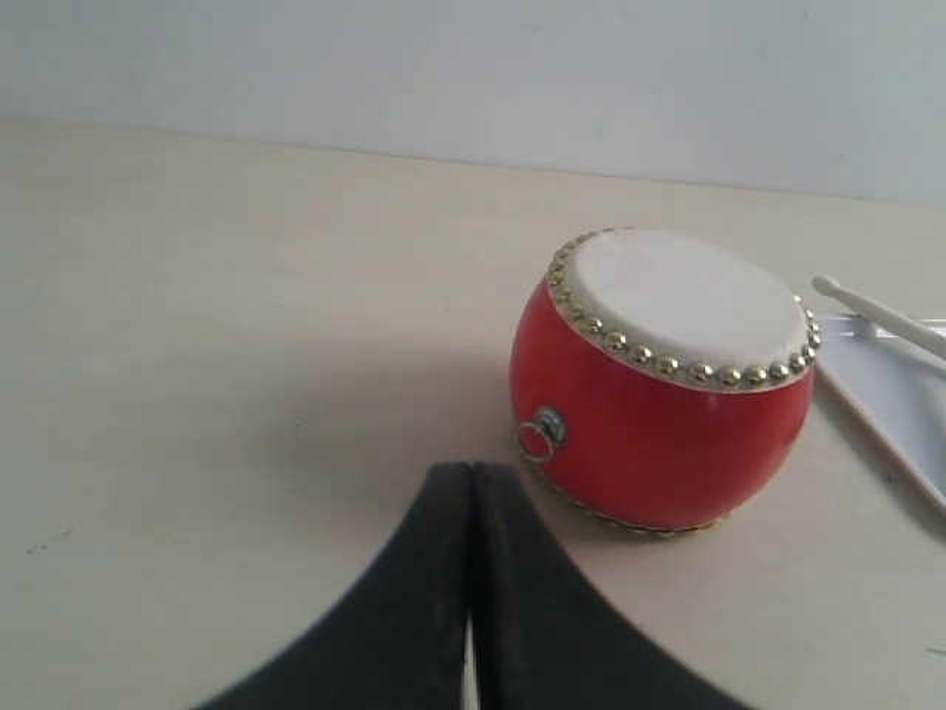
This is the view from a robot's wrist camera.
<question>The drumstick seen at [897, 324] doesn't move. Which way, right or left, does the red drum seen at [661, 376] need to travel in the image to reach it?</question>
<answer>right</answer>
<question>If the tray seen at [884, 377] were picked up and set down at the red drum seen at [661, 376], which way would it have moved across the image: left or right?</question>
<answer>left</answer>
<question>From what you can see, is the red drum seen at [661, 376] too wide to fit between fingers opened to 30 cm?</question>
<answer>no</answer>
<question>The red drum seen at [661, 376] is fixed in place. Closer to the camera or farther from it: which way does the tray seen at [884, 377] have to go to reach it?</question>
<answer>closer</answer>
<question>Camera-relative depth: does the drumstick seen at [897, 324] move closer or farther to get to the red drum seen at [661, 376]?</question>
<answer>closer</answer>
